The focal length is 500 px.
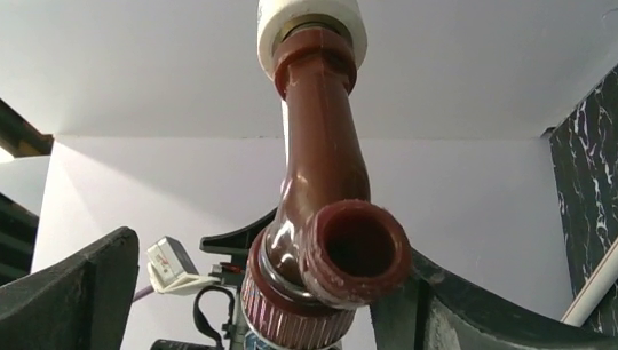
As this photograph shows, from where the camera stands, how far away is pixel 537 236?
0.880m

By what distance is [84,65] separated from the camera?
2.518ft

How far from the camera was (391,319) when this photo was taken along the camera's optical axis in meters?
0.117

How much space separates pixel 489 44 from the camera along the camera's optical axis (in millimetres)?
683

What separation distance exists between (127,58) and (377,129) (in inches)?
17.86

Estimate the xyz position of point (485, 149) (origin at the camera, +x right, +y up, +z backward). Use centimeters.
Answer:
(32.4, 4.7, -93.8)

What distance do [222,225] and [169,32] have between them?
0.377 metres

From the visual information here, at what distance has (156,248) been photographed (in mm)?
439

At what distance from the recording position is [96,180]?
3.165 ft

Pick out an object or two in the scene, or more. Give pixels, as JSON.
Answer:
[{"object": "glossy reddish-brown faucet", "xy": [318, 165]}]

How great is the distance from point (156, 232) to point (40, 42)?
387 millimetres

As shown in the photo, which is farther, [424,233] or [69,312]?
[424,233]

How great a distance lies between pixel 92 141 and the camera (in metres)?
0.992

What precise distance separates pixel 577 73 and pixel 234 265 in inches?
23.18

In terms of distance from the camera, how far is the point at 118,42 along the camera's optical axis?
71.0 centimetres

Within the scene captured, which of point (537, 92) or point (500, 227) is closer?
point (537, 92)

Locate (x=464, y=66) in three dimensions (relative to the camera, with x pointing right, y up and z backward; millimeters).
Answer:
(223, 156, -735)

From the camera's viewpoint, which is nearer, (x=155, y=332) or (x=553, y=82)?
(x=553, y=82)
